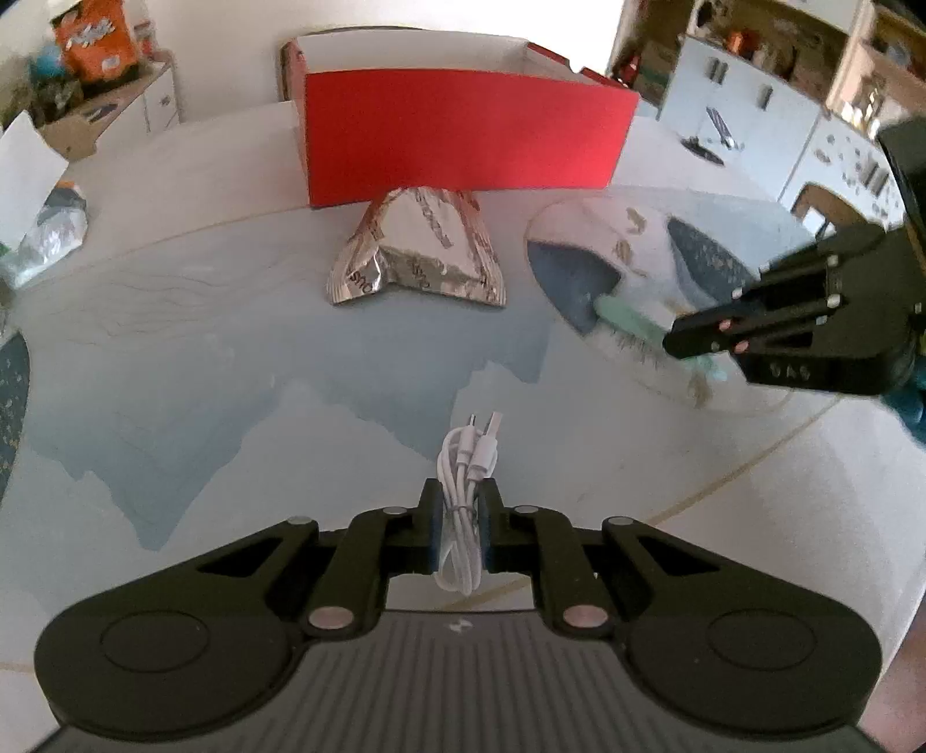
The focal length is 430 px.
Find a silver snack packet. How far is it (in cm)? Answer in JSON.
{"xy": [422, 239], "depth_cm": 23.4}
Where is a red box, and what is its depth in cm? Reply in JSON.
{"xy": [397, 108], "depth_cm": 24.9}
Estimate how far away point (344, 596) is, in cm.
6.4
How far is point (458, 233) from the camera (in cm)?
24.7
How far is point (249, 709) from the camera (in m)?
0.037
